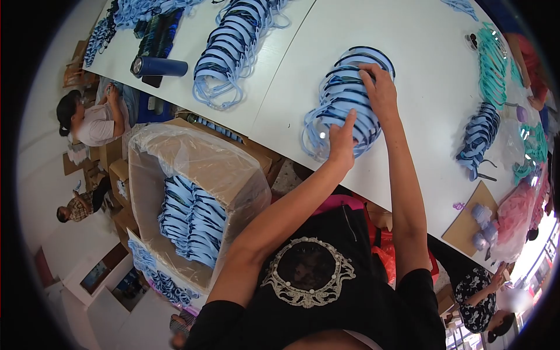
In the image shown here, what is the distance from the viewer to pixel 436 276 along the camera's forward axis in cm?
104.8

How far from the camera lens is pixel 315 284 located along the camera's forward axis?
0.26 m

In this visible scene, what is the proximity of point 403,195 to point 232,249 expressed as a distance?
35.1 cm

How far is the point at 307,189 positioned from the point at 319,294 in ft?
0.62

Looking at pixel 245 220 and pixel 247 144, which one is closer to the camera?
pixel 245 220

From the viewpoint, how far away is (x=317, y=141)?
529 millimetres

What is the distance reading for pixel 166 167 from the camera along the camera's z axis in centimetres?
33.4

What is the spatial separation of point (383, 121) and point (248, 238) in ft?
1.18

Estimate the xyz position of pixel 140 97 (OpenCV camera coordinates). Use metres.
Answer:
(-1.243, -0.659, 0.977)

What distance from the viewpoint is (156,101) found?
1388 millimetres

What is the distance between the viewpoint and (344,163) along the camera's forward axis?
357 mm

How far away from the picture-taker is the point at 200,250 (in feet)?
2.01

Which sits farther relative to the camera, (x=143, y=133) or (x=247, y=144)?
(x=247, y=144)

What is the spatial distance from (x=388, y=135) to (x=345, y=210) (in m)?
0.30

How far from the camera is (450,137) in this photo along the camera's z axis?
1.523ft

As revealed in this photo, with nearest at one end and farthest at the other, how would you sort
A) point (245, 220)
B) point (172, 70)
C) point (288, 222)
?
point (288, 222)
point (245, 220)
point (172, 70)

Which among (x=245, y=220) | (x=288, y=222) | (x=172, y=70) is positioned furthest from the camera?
(x=172, y=70)

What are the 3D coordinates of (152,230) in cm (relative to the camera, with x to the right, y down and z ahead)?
(-62.7, 24.0, 60.4)

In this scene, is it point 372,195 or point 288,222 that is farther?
point 372,195

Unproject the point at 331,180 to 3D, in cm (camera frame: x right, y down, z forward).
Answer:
(7.8, 0.7, 34.8)

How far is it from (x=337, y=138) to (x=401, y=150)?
143mm

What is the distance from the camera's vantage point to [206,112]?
0.57 metres

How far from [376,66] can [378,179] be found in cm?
35.5
